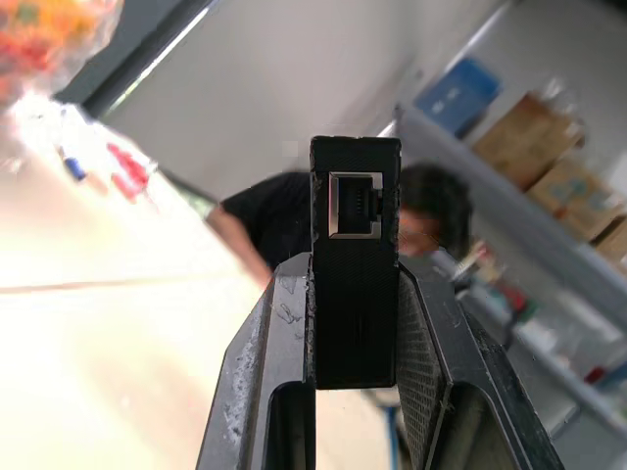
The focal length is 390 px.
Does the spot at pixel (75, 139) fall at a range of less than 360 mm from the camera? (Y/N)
N.
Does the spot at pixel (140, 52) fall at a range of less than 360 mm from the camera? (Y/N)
N.
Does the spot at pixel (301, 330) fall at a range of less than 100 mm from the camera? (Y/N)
Y.
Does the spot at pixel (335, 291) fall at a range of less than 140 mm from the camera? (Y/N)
Y.
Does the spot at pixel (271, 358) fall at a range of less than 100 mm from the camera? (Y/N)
Y.
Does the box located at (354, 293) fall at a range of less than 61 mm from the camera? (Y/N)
N.
